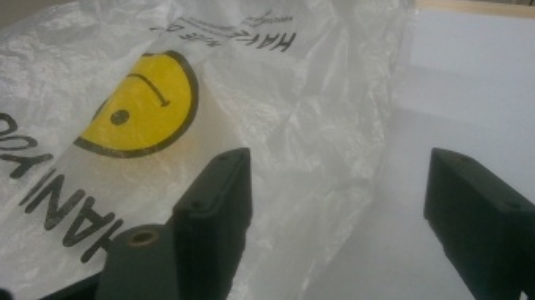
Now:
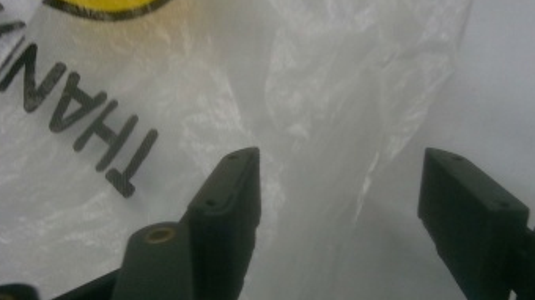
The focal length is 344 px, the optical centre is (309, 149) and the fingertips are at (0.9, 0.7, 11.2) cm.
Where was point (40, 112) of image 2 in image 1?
[57, 229]
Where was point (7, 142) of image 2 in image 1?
[23, 255]
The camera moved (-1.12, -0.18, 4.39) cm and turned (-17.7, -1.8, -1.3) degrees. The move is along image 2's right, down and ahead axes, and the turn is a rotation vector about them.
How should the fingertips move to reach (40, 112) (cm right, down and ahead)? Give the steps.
In image 1: (57, 229)
Lens distortion: small
Corrected for the turn = (57, 229) rotated by (17.7, 1.8, 1.3) degrees = (78, 115)
Parallax in x = 78 - 40 = 38 px
Pixels from centre = 78 - 309 = -231 px
Depth = (focal length * move right - pixels from centre * move ahead) / parallax = (344 * (-1.12) - (-231) * 4.39) / 38 = (-385.28 - (-1014.09)) / 38 = 628.81 / 38 = 16.5 cm
Right of the camera ~ -13.1 cm
Down from the camera ~ -1.8 cm
From the fingertips = (right, down, depth) - fingertips = (-13.1, -1.8, 16.5) - (0.9, 0.7, 11.2) = (-14.0, -2.5, 5.3) cm
Would closing now pinch that exact spot? no
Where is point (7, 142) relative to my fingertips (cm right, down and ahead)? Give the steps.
In image 1: (23, 255)
Lens distortion: small
Corrected for the turn = (23, 255) rotated by (17.7, 1.8, 1.3) degrees = (51, 138)
Parallax in x = 51 - 7 = 44 px
Pixels from centre = 51 - 309 = -258 px
Depth = (focal length * move right - pixels from centre * move ahead) / parallax = (344 * (-1.12) - (-258) * 4.39) / 44 = (-385.28 - (-1132.62)) / 44 = 747.34 / 44 = 17.0 cm
Right of the camera ~ -15.1 cm
Down from the camera ~ -0.4 cm
From the fingertips = (right, down, depth) - fingertips = (-15.1, -0.4, 17.0) - (0.9, 0.7, 11.2) = (-16.0, -1.1, 5.8) cm
Would closing now pinch that exact spot? no
